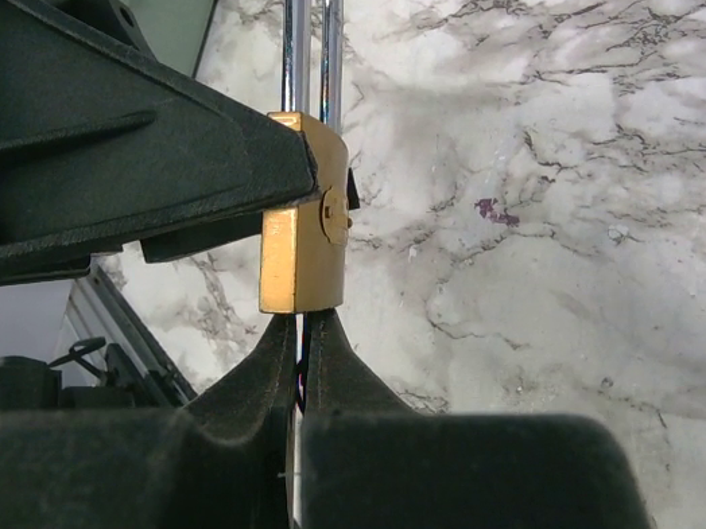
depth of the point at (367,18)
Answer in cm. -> 33.0 cm from the camera.
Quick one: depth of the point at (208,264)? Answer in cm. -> 43.8 cm, roughly.
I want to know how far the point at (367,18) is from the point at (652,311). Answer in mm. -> Around 242 mm, point to point.
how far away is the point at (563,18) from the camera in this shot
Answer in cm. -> It's about 23.1 cm away.
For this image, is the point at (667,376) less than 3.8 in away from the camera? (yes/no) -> No.
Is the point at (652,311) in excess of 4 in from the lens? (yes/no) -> Yes.
